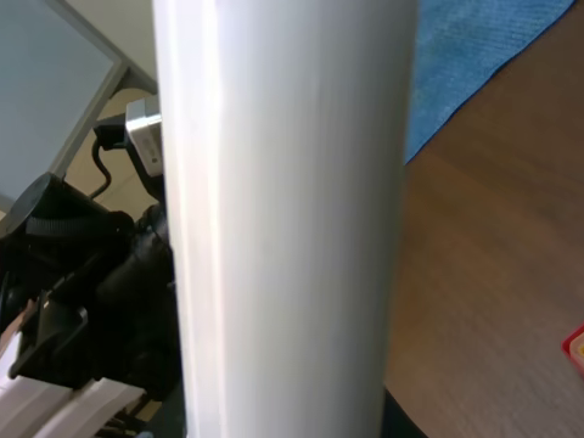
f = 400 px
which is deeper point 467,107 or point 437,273 point 467,107
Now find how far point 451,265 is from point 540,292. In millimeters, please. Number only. 74
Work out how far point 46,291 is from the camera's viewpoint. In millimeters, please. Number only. 303
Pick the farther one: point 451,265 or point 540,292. point 451,265
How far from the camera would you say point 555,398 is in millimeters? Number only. 278
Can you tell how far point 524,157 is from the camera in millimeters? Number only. 383
